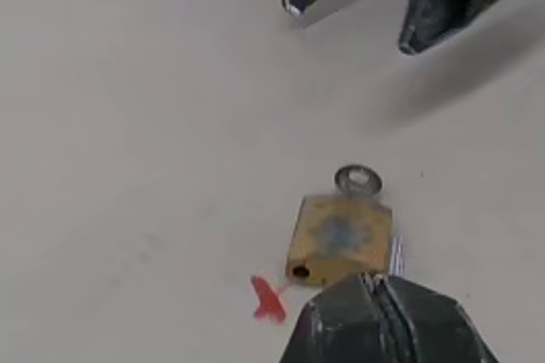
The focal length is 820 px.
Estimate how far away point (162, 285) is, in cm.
19.1
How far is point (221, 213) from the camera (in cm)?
20.7
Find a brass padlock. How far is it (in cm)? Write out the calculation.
Pixel: (343, 229)
Edge pixels: (296, 225), (393, 225)
Apparent span = 393 - 296 = 97 px
Physical span ≈ 2.2 cm
Depth = focal length * physical span / apparent span = 820 * 2.2 / 97 = 18.6 cm
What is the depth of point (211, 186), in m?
0.215
